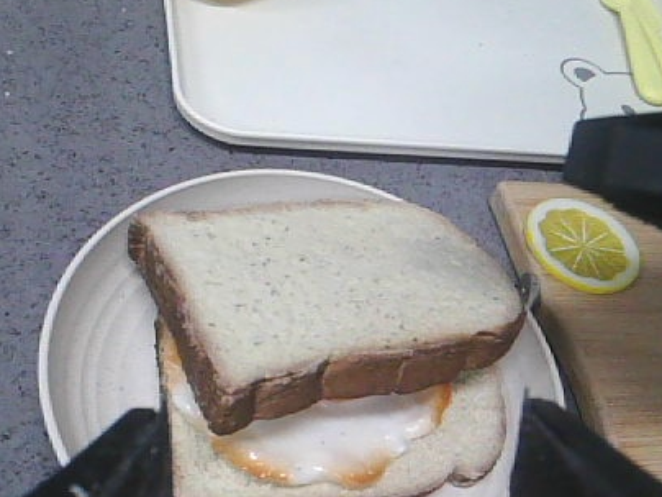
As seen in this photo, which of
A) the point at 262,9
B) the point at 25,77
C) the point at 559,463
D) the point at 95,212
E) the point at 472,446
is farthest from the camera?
the point at 262,9

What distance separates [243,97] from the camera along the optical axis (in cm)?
43.1

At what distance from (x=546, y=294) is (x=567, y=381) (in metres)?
0.04

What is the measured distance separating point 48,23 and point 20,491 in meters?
0.27

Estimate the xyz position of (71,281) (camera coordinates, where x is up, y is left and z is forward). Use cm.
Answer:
(-1.2, 9.6, 29.9)

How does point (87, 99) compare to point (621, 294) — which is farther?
point (87, 99)

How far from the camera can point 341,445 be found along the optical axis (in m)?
0.28

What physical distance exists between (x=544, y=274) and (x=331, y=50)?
0.640ft

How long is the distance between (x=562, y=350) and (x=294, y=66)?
220 millimetres

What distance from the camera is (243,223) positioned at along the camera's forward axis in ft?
1.07

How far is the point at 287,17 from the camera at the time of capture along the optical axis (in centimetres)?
49.2

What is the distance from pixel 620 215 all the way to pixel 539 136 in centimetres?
7.8

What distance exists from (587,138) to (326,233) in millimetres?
120

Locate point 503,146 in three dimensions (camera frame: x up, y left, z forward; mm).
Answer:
(55, -95, 440)

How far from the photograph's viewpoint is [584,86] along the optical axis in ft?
1.71

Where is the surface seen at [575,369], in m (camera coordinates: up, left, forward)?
(-0.053, -0.106, 0.347)

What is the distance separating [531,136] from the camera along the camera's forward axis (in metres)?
0.47

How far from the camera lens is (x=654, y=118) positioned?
0.776 feet

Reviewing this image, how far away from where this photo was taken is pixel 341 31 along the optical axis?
1.630ft

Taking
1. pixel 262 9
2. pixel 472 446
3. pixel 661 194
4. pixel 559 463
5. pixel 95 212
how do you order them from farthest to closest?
pixel 262 9 > pixel 95 212 > pixel 472 446 > pixel 661 194 > pixel 559 463

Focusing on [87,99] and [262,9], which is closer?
[87,99]

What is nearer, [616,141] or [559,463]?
[559,463]

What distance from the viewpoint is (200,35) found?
460 millimetres
